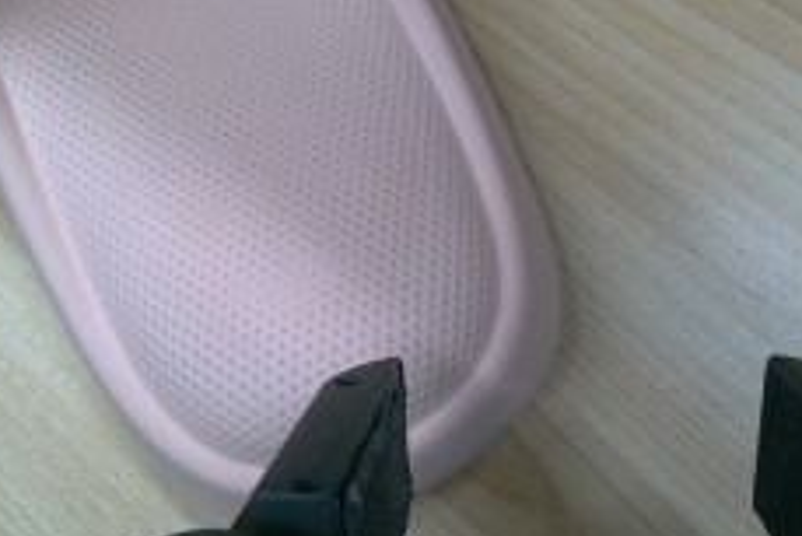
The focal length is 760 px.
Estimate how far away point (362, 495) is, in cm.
7.4
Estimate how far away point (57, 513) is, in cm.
15.0
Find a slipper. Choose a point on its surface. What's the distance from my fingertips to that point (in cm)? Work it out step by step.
Where the fingertips would meet: at (580, 404), depth ≈ 11.2 cm
Slipper: at (218, 92), depth ≈ 13.2 cm
Forward = object depth − fingertip depth = 13.2 − 11.2 = 2.0 cm
Right of the fingertips ≈ -6.1 cm
Down from the fingertips ≈ -5.3 cm
Straight-line distance = √(forward² + right² + down²) = √(2.0² + (-6.1)² + (-5.3)²) = 8.3 cm
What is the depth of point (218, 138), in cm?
13.0
